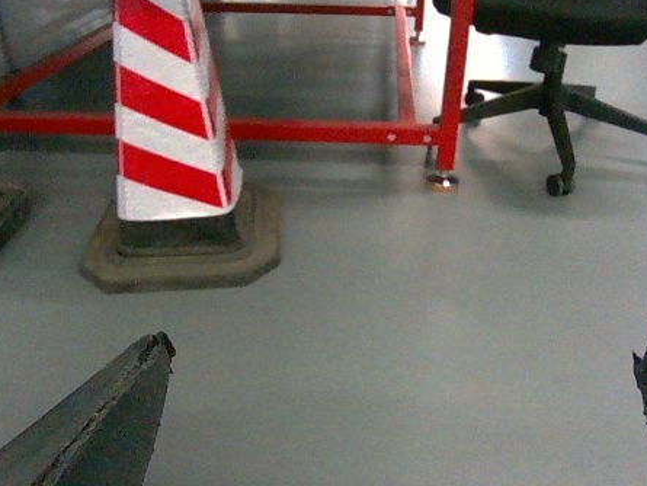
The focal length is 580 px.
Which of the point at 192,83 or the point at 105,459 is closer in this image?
the point at 105,459

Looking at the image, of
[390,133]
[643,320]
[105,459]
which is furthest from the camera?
[390,133]

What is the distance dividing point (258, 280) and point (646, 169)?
1055 mm

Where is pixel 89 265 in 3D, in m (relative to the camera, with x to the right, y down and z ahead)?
(-0.428, 0.041, 1.088)

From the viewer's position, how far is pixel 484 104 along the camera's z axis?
1511 millimetres

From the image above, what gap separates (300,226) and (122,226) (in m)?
0.356

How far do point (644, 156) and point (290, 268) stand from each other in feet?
3.467

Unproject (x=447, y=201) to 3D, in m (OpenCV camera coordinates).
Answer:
(0.284, -0.096, 1.332)

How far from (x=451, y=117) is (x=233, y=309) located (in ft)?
2.122

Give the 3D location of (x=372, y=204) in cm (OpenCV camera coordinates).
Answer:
(11.2, -8.8, 132.2)

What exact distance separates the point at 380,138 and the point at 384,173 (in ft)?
0.465

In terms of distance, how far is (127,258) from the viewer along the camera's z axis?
3.615 feet

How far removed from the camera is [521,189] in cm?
137.7

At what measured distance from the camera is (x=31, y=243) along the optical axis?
1.202 m

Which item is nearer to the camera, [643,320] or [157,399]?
[157,399]

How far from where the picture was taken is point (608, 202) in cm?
131.5

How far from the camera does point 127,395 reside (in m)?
0.089

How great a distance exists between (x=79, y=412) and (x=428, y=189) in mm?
1338

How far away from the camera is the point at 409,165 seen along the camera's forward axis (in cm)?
149.1

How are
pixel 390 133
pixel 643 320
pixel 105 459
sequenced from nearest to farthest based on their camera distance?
pixel 105 459 → pixel 643 320 → pixel 390 133

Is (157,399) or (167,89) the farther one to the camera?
(167,89)

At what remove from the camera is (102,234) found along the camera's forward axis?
1.168 metres

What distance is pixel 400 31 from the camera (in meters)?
2.091
